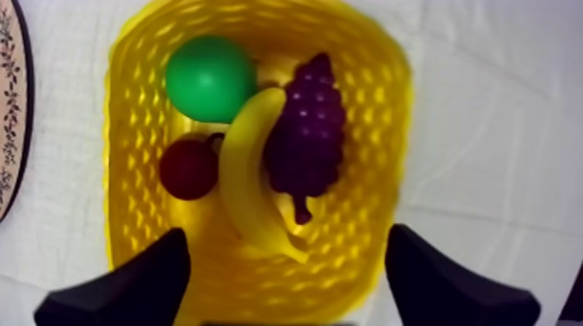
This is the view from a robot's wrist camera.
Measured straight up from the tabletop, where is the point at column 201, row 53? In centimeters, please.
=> Its height is 5.6 centimetres.
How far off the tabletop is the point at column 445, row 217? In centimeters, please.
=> Its height is 0.0 centimetres.
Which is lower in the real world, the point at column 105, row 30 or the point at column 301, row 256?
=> The point at column 105, row 30 is lower.
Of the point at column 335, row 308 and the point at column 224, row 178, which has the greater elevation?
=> The point at column 335, row 308 is higher.
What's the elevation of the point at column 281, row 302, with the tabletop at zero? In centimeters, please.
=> Its height is 6.8 centimetres.
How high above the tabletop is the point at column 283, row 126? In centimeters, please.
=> Its height is 4.0 centimetres.
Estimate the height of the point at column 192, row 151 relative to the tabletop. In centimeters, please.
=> Its height is 3.9 centimetres.
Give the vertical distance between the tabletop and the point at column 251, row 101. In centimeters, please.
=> It's 4.8 centimetres up.
